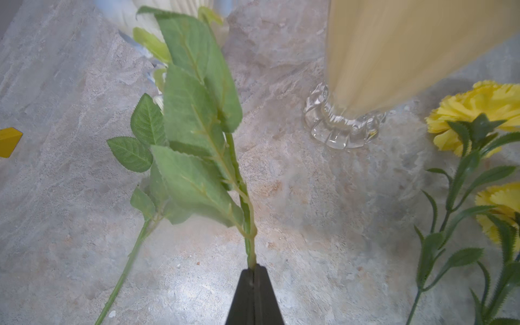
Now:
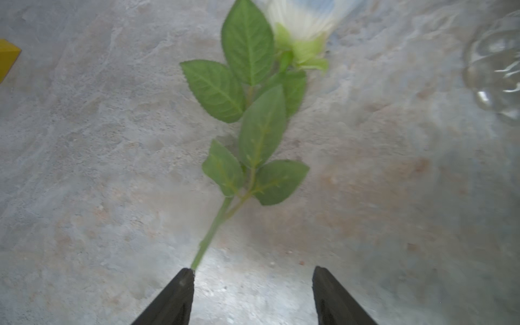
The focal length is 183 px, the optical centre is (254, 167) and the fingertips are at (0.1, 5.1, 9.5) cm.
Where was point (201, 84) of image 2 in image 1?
[120, 151]
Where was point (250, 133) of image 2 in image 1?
[155, 177]
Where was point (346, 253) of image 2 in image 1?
[227, 254]
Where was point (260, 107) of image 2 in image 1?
[157, 161]
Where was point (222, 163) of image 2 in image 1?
[140, 199]
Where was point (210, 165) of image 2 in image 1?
[134, 200]
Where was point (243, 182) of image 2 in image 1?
[155, 210]
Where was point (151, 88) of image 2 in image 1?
[103, 150]
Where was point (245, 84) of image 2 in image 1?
[149, 147]
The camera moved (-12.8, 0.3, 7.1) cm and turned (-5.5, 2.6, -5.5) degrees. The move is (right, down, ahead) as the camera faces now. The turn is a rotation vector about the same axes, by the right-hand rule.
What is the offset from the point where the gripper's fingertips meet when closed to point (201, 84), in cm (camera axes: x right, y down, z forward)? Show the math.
Same point in image 1: (120, 151)
Lens distortion: small
With the camera's turn undone = (120, 151) rotated by (5.5, -2.6, 5.5) degrees = (108, 118)
Disparity in x = 108 - 201 = -93 px
Pixels from centre = 108 - 254 = -146 px
Depth = (focal length * move right - pixels from centre * move ahead) / disparity = (183 * (-12.8) - (-146) * 7.1) / (-93) = (-2342.4 - (-1036.6)) / (-93) = -1305.8 / (-93) = 14.0 cm
Right of the camera ~ -4.1 cm
Down from the camera ~ -5.9 cm
From the fingertips = (right, down, depth) - fingertips = (-4.1, -5.9, 14.0) - (0.1, 5.1, 9.5) = (-4.2, -11.0, 4.5) cm
Is that point where the fingertips would close? no
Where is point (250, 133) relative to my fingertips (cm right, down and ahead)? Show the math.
Same point in image 1: (155, 177)
Lens distortion: small
With the camera's turn undone = (155, 177) rotated by (5.5, -2.6, 5.5) degrees = (144, 149)
Disparity in x = 144 - 250 = -106 px
Pixels from centre = 144 - 254 = -110 px
Depth = (focal length * move right - pixels from centre * move ahead) / disparity = (183 * (-12.8) - (-110) * 7.1) / (-106) = (-2342.4 - (-781)) / (-106) = -1561.4 / (-106) = 14.7 cm
Right of the camera = (x - centre x) * depth / focal length = (250 - 254) * 14.7 / 183 = -0.3 cm
Down from the camera = (y - centre y) * depth / focal length = (133 - 167) * 14.7 / 183 = -2.7 cm
From the fingertips = (right, down, depth) - fingertips = (-0.3, -2.7, 14.7) - (0.1, 5.1, 9.5) = (-0.4, -7.8, 5.2) cm
Is that point where the fingertips would close? no
